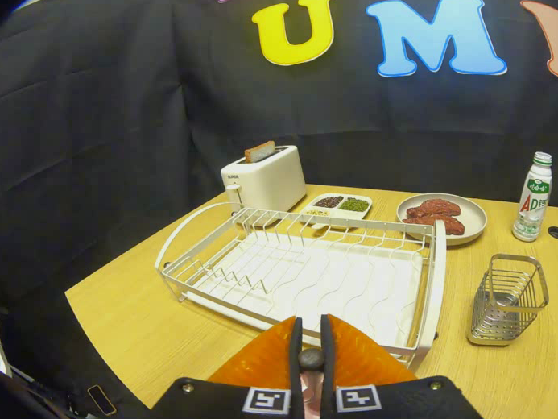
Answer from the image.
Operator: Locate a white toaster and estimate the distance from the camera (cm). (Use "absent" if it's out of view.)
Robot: x=264, y=178, 60 cm
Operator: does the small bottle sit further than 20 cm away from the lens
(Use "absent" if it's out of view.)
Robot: Yes
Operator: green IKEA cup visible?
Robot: No
